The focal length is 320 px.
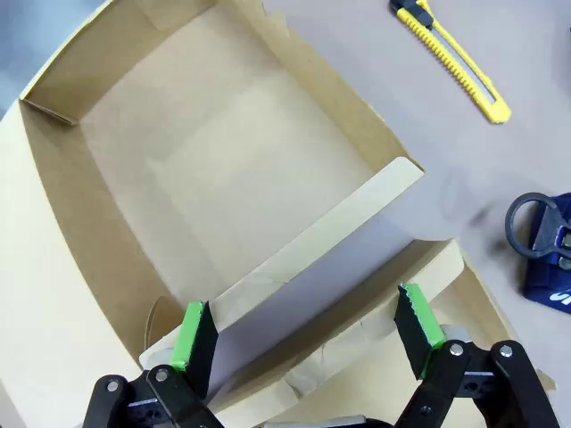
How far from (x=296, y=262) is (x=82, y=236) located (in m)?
0.154

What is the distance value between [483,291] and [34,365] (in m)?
0.314

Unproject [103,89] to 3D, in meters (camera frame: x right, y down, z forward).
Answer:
(-0.178, -0.127, 0.266)

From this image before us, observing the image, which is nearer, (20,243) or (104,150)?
(20,243)

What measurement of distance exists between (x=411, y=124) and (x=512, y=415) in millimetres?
223

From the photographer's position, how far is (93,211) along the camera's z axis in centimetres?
22.5

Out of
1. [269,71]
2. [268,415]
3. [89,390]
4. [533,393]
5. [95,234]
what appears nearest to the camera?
[533,393]

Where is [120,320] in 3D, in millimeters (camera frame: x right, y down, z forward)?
(-104, 64, 180)

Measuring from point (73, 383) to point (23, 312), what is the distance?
0.067m

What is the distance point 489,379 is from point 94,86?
351 mm

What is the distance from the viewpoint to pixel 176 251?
254 millimetres

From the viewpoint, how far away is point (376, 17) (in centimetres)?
24.8

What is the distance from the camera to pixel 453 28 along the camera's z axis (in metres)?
0.238

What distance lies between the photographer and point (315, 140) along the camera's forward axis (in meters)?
0.246

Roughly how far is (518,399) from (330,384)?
0.189m

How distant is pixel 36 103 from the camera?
0.211m

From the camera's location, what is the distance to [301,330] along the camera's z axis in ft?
0.747

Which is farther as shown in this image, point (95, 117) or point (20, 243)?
point (95, 117)

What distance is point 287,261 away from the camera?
0.150 m

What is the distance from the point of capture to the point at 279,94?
0.825 ft

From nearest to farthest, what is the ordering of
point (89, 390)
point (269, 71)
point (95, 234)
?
point (89, 390), point (95, 234), point (269, 71)

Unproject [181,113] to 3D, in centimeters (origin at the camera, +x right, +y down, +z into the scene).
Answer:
(-9.0, -9.1, 26.1)

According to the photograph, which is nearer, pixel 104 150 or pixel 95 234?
pixel 95 234
